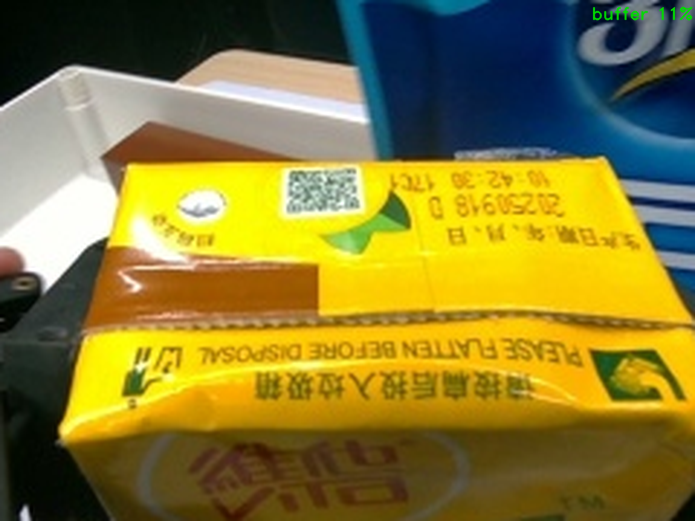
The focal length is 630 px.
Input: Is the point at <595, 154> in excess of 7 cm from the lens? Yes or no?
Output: Yes
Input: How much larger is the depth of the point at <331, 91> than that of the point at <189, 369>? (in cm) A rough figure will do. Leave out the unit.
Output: 50
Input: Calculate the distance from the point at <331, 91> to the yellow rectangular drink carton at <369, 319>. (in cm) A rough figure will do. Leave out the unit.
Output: 52
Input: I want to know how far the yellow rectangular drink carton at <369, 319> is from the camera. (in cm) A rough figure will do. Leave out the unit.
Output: 7
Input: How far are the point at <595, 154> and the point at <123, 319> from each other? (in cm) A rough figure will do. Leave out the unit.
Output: 13
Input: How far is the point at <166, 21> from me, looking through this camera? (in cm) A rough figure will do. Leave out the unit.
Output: 142
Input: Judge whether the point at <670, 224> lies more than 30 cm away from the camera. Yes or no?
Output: No
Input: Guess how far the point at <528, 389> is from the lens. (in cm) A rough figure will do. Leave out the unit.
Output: 7
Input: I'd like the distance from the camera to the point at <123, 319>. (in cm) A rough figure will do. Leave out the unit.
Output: 7
